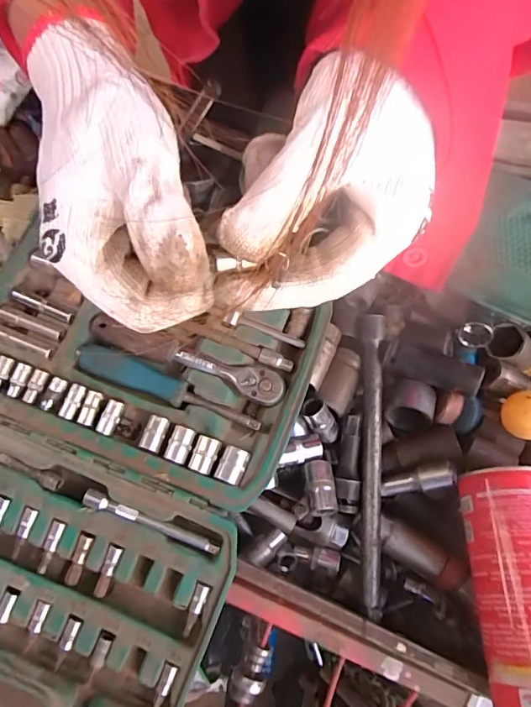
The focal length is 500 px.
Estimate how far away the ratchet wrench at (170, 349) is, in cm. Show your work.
Opposite edges: (93, 319), (284, 392)
Physical size across the view ≈ 15.3 cm
Apparent size = √((284 - 93)² + (392 - 319)²) = 204 px
Distance = focal length · physical size / apparent size = 500 · 15.3 / 204 = 37.5 cm
